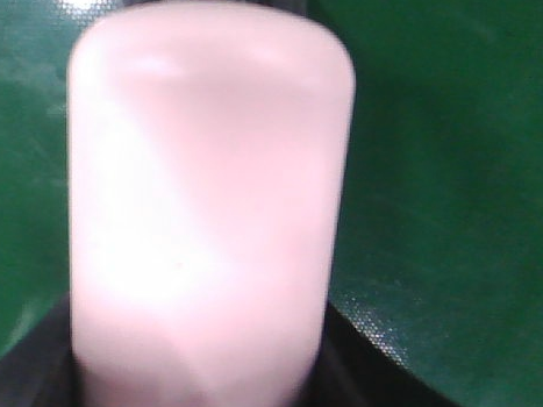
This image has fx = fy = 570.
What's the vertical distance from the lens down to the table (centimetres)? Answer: 13
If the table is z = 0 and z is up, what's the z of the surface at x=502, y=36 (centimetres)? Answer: 0
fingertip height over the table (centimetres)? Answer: 3
